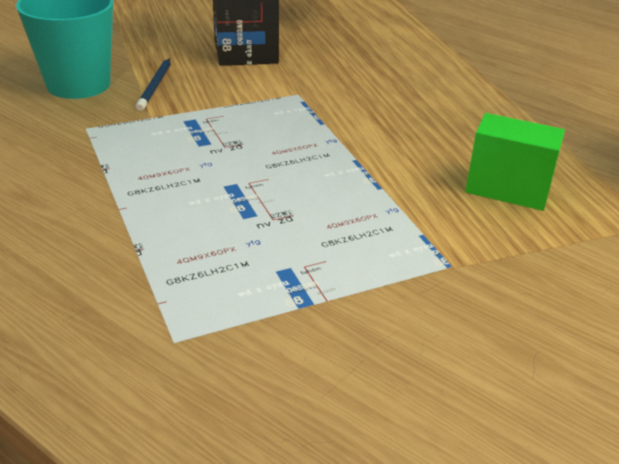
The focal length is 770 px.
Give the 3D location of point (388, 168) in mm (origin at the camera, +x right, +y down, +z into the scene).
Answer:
(69, -56, 677)

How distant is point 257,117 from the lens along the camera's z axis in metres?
0.745

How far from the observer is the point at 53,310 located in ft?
1.712

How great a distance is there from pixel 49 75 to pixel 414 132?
1.157 ft

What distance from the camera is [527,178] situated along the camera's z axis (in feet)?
2.034

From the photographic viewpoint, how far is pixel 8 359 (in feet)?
1.593

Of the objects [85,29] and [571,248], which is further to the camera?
[85,29]

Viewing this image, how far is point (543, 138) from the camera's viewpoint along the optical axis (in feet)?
2.001

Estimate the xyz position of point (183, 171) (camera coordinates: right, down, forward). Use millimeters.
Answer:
(-107, -51, 663)

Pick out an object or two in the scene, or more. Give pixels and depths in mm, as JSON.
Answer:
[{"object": "pen", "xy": [153, 85], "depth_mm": 775}, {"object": "cup", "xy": [70, 43], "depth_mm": 721}, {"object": "box", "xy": [514, 160], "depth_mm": 616}]

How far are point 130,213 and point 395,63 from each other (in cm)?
38.2

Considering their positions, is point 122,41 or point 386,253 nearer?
point 386,253

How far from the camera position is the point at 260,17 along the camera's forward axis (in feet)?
2.653

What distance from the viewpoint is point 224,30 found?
2.661 ft

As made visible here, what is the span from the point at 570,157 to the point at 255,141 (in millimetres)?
291

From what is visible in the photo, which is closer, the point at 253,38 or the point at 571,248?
the point at 571,248

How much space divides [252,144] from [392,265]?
0.672 feet

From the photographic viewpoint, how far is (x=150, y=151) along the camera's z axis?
688 mm
